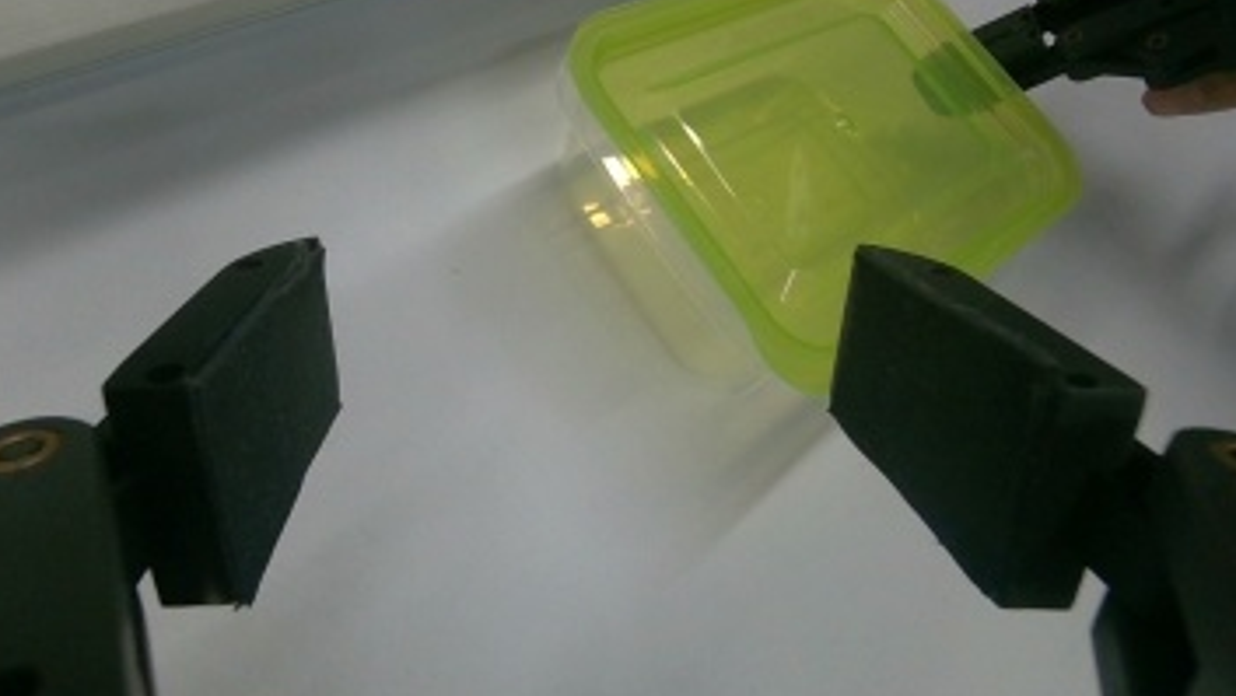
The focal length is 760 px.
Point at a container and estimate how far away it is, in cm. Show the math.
Pixel: (807, 124)
Edges: (622, 265), (960, 22)
Span in the image = √((960 − 622)² + (265 − 22)²) = 416 px
Real span ≈ 13.3 cm
Distance from the camera = focal length × real span ÷ span in the image = 760 × 13.3 ÷ 416 = 24.3 cm
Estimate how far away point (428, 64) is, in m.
0.23
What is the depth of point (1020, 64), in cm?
25.3
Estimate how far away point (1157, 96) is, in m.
0.24
